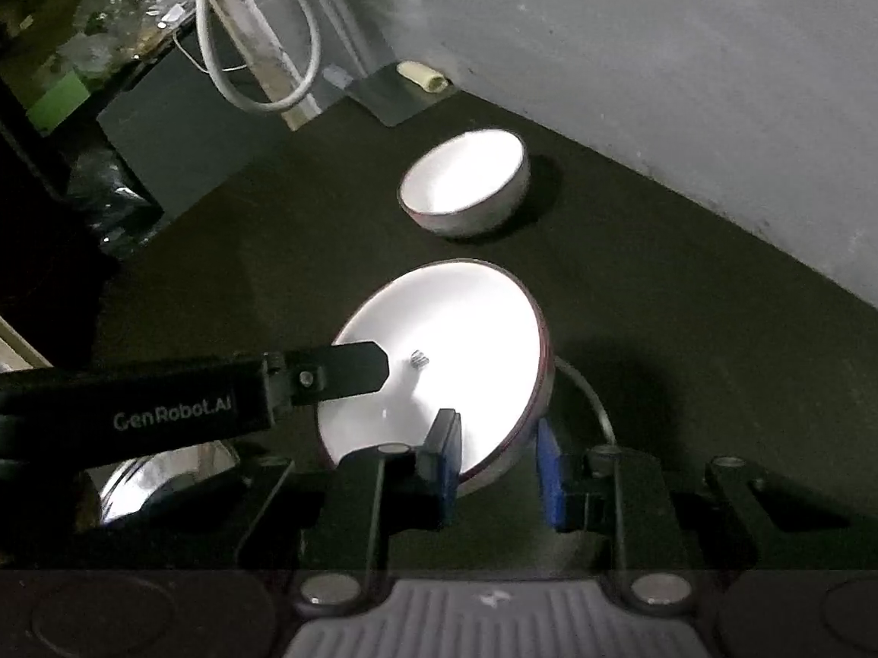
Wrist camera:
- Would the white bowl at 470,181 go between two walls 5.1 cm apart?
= no
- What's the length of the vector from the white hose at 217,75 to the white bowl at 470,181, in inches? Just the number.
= 20.5
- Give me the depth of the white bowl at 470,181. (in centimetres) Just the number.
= 37.0
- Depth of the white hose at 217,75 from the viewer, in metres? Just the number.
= 0.663
